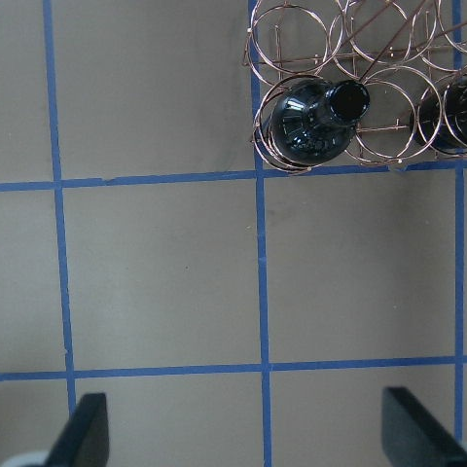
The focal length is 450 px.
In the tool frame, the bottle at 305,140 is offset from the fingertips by 3 in to the right, 5 in up and 9 in forward.
